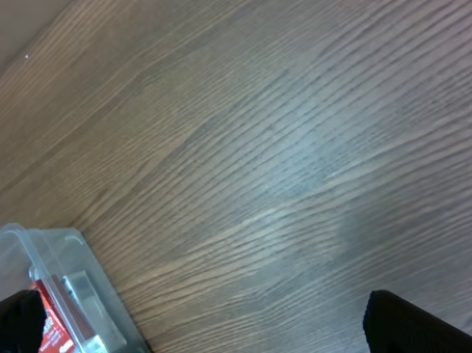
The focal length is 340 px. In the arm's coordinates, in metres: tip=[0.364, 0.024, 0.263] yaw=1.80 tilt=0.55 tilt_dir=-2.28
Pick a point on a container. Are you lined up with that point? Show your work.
Container: at (42, 260)
Spot straight below the gripper: (291, 221)
Gap right in the image ≈ -0.253 m
Gap up in the image ≈ -0.045 m
Image right, in the arm's axes = (cos(yaw), sin(yaw)) = (cos(1.80), sin(1.80)) = (-0.227, 0.974)
Image up, in the arm's axes = (-sin(yaw), cos(yaw)) = (-0.974, -0.227)
Move = gap right × image right + gap up × image up = -0.253 × (-0.227, 0.974) + (-0.045) × (-0.974, -0.227) = (0.101, -0.236) m
Goal = tip + move = (0.364, 0.024) + (0.101, -0.236) = (0.465, -0.212) m
Distance to move = √(0.101² + (-0.236)²) = 0.257 m
Lined up (within 0.02 m)? 0.257 ≥ 0.02, so no
